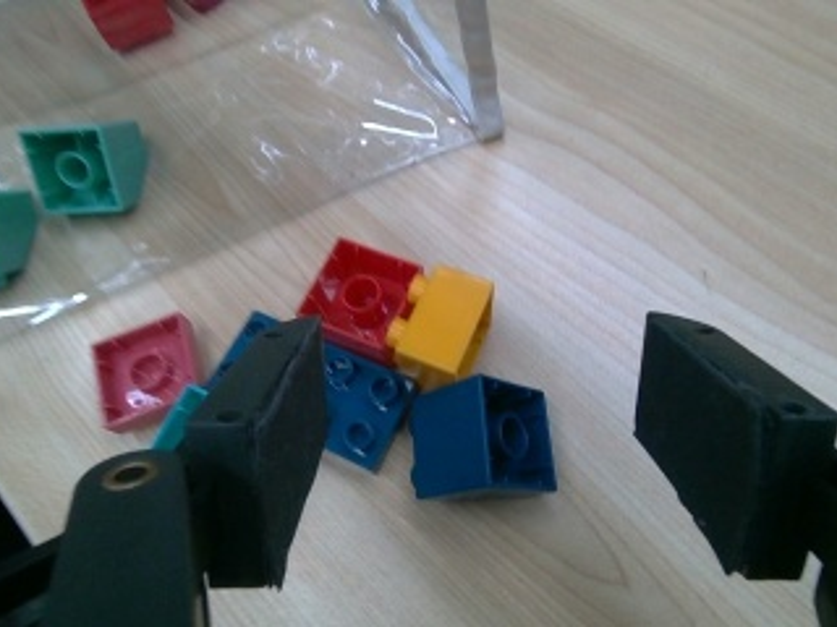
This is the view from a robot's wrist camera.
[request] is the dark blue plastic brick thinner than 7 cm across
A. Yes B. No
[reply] A
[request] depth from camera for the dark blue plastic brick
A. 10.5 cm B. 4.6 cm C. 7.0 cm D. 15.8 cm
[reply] D
